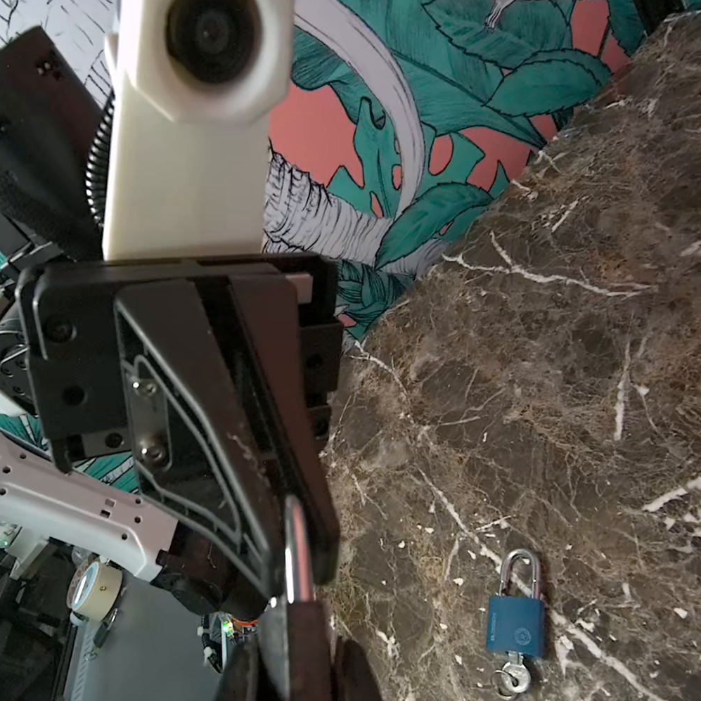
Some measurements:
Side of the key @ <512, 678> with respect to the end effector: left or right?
right
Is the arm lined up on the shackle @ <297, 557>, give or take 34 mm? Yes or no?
yes
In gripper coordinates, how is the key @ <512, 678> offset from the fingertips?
right 152 mm, down 213 mm and forward 140 mm
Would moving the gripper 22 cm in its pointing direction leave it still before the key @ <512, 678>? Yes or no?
no
